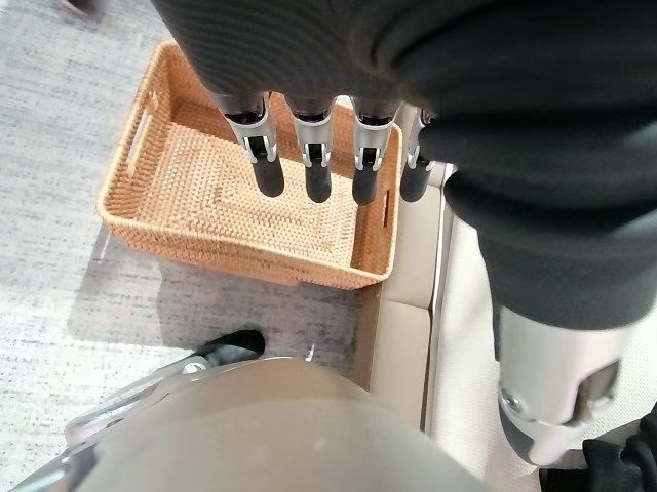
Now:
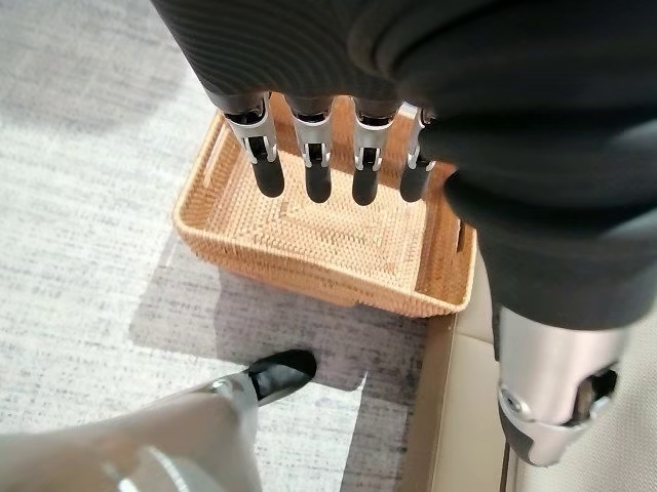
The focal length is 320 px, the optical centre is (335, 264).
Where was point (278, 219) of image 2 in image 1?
[213, 205]
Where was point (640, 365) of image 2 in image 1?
hidden
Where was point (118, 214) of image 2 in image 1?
[43, 208]
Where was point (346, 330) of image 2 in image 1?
[292, 308]
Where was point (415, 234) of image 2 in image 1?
[349, 213]
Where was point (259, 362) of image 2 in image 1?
[207, 345]
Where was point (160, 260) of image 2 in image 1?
[94, 253]
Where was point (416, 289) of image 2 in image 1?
[351, 264]
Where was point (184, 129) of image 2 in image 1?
[107, 115]
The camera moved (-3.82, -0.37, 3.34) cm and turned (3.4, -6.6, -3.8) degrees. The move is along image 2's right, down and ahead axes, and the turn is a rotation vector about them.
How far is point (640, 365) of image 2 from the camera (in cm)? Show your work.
Match in image 1: hidden, so can't triangulate
Depth ~ 30.7 cm
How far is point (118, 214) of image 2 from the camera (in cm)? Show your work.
Match in image 1: (43, 208)
Lens distortion: small
Corrected for the turn = (43, 208) rotated by (-3.4, 6.6, 3.8) degrees = (110, 215)
Parallax in x = 110 - 118 = -8 px, too small to triangulate
Depth ~ 54.4 cm
